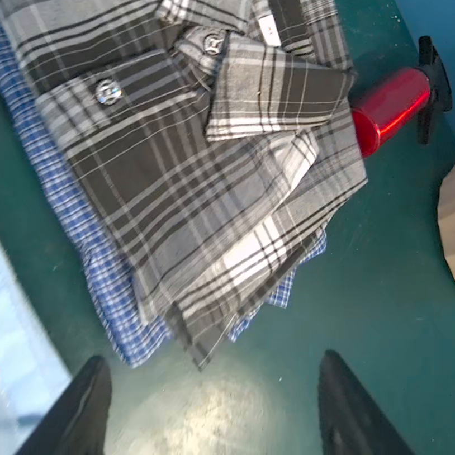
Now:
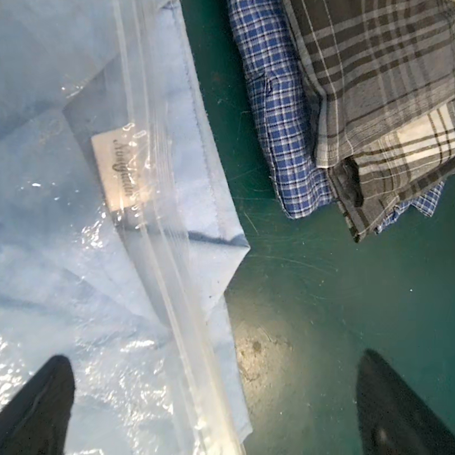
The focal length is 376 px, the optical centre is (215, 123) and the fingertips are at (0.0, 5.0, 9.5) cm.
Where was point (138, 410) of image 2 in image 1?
out of view
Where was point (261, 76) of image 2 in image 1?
[82, 247]
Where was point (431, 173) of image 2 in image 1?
[265, 282]
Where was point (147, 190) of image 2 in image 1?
out of view
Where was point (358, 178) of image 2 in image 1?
[184, 322]
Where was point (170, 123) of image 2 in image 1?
out of view
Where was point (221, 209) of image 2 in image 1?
[53, 386]
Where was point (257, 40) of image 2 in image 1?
[73, 216]
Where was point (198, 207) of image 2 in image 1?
[29, 391]
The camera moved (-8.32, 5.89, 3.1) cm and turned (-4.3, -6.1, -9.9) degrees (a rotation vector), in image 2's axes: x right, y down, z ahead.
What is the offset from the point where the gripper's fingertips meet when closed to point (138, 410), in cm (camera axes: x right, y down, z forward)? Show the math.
Same point in image 1: out of view, so can't triangulate
Estimated depth ≈ 16.4 cm
Right of the camera ≈ -3.4 cm
Down from the camera ≈ 11.8 cm
From the fingertips = (right, down, depth) - fingertips = (-3.4, 11.8, 16.4) - (0.0, 5.0, 9.5) = (-3.4, 6.8, 6.9) cm
Is that point where the fingertips would close? no
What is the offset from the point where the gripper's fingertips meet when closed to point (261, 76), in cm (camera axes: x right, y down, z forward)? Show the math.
Same point in image 1: (82, 247)
Lens distortion: small
Without the rotation = (82, 247) rotated by (4.3, 6.1, 9.9) degrees = (112, 193)
Disparity in x = 112 - 261 = -149 px
Pixels from centre = 112 - 215 = -103 px
Depth = (focal length * move right - pixels from centre * move ahead) / disparity = (376 * (-8.32) - (-103) * 3.1) / (-149) = (-3128.32 - (-319.3)) / (-149) = -2809.02 / (-149) = 18.9 cm
Right of the camera ≈ 2.3 cm
Down from the camera ≈ -2.2 cm
From the fingertips = (right, down, depth) - fingertips = (2.3, -2.2, 18.9) - (0.0, 5.0, 9.5) = (2.3, -7.2, 9.4) cm
Is that point where the fingertips would close? no
